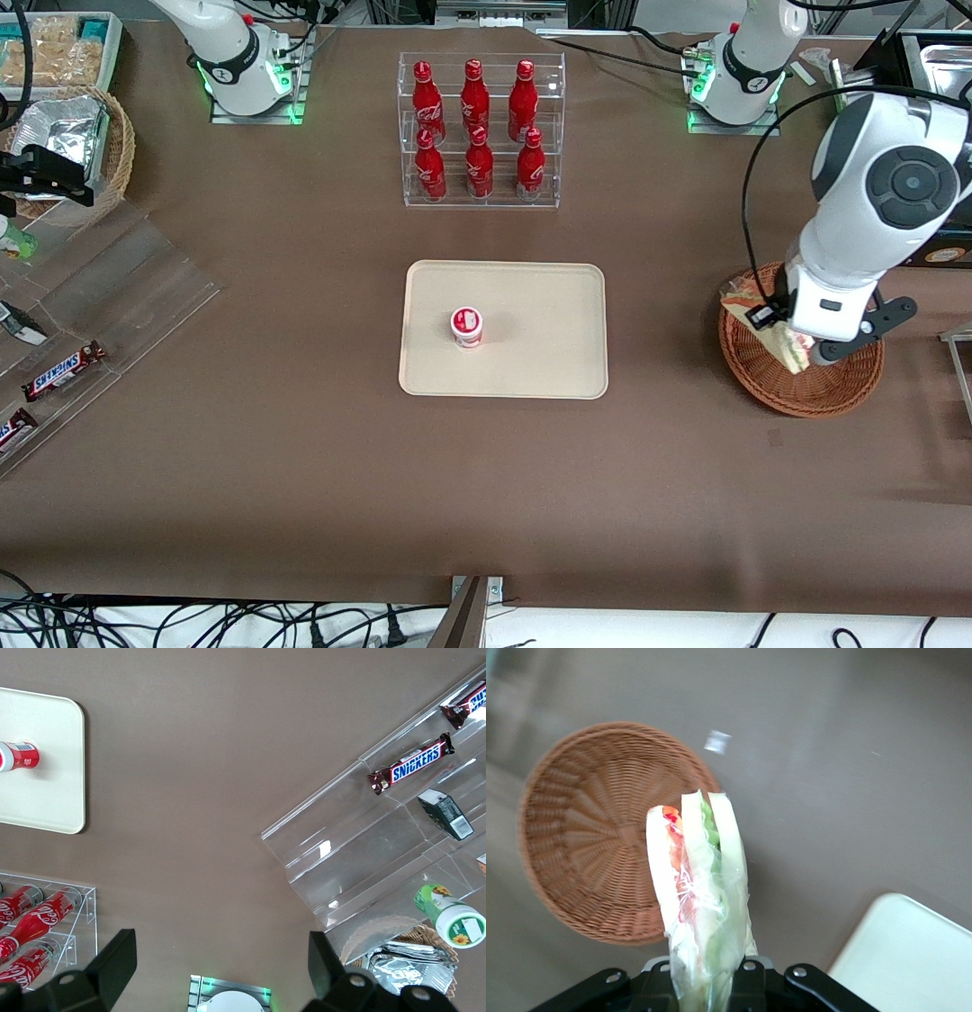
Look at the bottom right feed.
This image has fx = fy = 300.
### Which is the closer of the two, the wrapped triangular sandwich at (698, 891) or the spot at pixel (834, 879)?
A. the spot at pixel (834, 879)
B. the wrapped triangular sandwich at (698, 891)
B

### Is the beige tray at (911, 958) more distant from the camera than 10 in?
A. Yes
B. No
A

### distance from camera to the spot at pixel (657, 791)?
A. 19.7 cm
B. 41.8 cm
B

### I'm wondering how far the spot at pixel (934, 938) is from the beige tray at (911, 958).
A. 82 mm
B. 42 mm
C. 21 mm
B

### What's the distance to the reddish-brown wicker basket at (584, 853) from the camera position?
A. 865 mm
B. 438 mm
B

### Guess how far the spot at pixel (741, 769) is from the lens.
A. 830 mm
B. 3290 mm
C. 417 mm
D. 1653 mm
C

